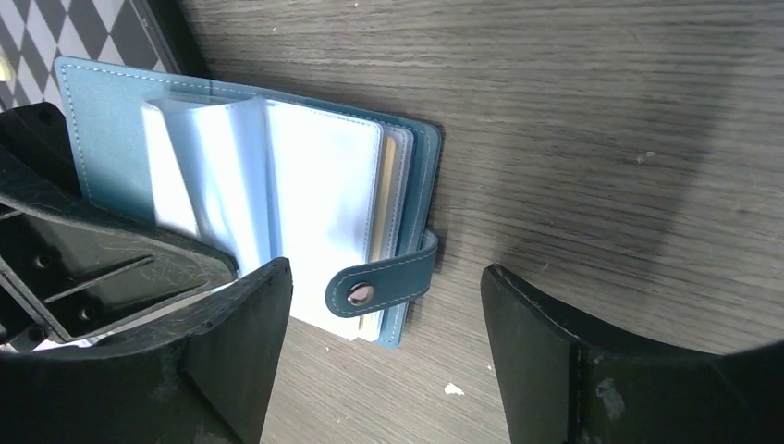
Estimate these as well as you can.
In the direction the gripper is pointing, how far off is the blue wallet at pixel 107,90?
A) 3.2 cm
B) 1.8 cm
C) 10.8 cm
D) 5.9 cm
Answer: D
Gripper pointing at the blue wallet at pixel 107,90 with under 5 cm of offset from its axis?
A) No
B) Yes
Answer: A
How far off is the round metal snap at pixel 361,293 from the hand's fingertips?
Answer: 1.6 cm
